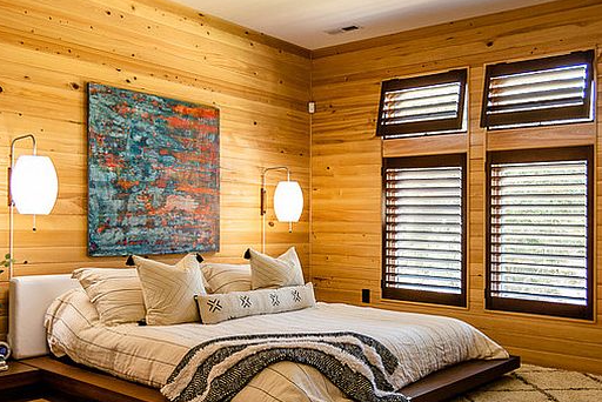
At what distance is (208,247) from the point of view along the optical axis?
18.9 feet

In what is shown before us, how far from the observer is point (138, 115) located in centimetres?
521

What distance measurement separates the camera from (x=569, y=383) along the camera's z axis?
450 cm

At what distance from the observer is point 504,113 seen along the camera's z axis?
5.49 m

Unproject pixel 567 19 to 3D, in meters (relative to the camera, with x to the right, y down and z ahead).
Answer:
(2.10, -1.43, 5.23)

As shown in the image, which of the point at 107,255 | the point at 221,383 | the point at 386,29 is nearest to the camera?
the point at 221,383

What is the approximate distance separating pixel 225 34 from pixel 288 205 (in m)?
1.65

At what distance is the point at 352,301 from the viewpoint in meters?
6.43

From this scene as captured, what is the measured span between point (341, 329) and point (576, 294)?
2172 millimetres

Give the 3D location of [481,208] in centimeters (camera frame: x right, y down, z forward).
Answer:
(154, 7, 558)

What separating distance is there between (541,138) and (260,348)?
3.18 meters

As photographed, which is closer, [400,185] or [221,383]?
[221,383]

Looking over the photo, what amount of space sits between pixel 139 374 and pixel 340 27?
12.4ft

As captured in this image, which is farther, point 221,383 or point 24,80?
point 24,80

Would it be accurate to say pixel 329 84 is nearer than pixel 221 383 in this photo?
No

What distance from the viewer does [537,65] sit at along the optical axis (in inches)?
210

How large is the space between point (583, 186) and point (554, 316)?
3.43ft

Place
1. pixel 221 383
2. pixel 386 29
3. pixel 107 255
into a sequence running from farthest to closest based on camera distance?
1. pixel 386 29
2. pixel 107 255
3. pixel 221 383

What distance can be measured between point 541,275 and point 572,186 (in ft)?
2.45

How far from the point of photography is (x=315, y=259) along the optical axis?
677 centimetres

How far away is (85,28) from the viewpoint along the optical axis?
4917 mm

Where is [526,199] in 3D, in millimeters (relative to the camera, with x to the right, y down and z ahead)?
(1840, -10, 5342)

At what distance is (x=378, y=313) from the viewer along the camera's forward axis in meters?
4.75
